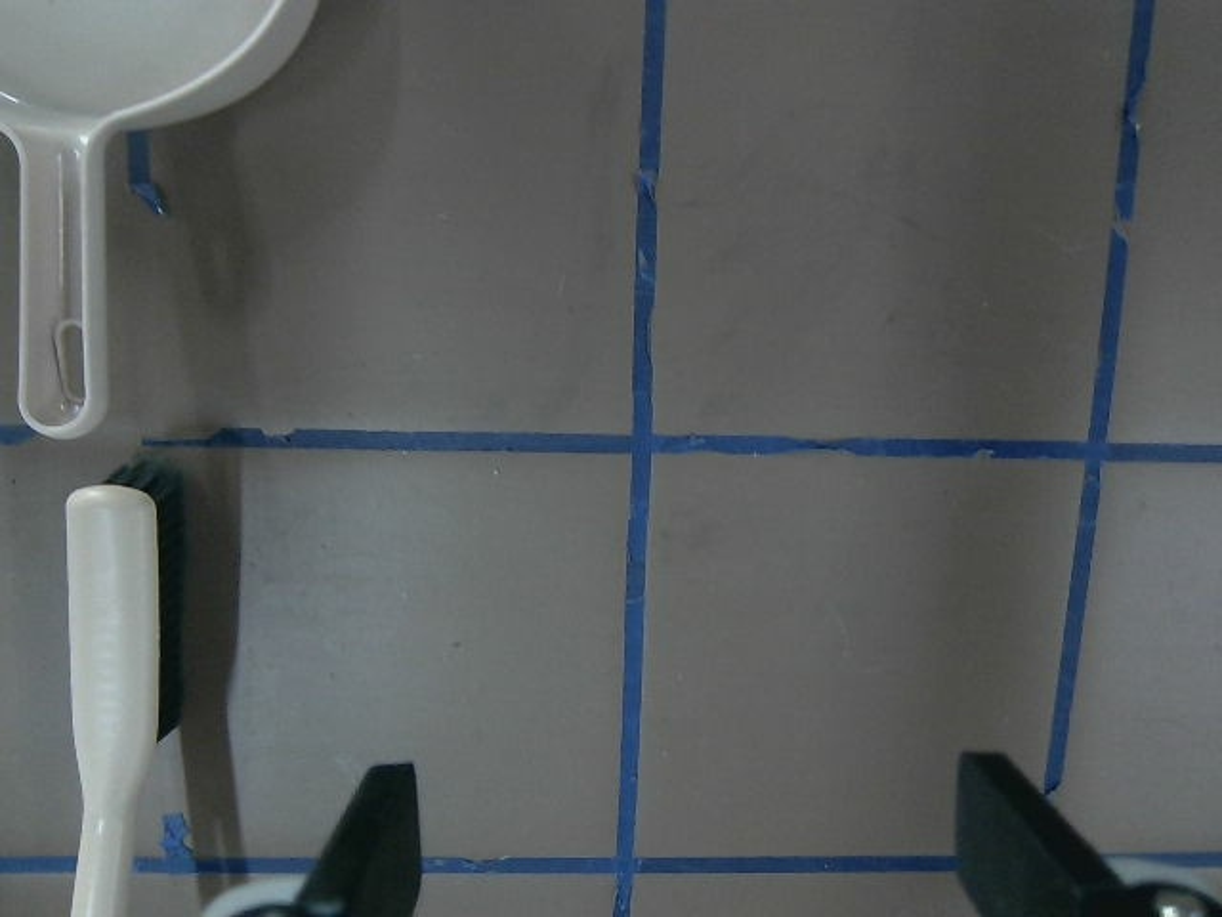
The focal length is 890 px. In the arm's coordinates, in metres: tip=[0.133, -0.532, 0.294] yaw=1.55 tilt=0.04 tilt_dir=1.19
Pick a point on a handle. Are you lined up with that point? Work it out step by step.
Handle: at (62, 335)
Where the gripper would land: (617, 499)
Gap right in the image: about -0.243 m
Gap up in the image: about 0.088 m
Image right, in the arm's axes = (cos(yaw), sin(yaw)) = (cos(1.55), sin(1.55)) = (0.021, 1.000)
Image up, in the arm's axes = (-sin(yaw), cos(yaw)) = (-1.000, 0.021)
Move = gap right * image right + gap up * image up = -0.243 * (0.021, 1.000) + 0.088 * (-1.000, 0.021) = (-0.093, -0.241) m
Goal = tip + move = (0.133, -0.532) + (-0.093, -0.241) = (0.040, -0.773) m
Length of the move = sqrt((-0.093)^2 + (-0.241)^2) = 0.258 m
Lined up (within 0.02 m)? 0.258 >= 0.02, so no
